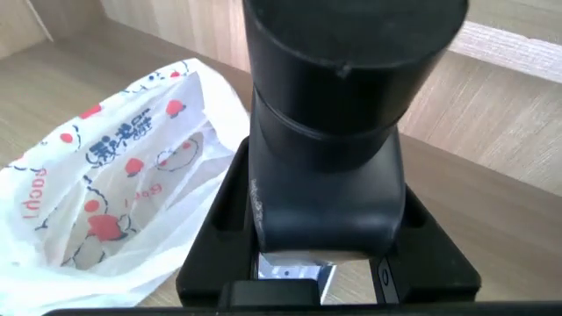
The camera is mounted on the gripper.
The bottle at (338, 132) from point (60, 66), distance?
1. 79 centimeters
2. 36 centimeters
3. 173 centimeters
1.

Point (82, 46) from point (206, 154), distance?
1. 49 centimeters
2. 23 centimeters
1.

Point (430, 155) from point (87, 288), distance?
1. 179 centimeters
2. 53 centimeters
3. 97 centimeters
2.

Point (109, 296) from point (101, 87), distance?
1. 32 centimeters
2. 105 centimeters
3. 47 centimeters
4. 71 centimeters
3.

Of point (87, 288) and the bottle at (338, 132), which one is farther from the camera?
1. the bottle at (338, 132)
2. point (87, 288)
2.

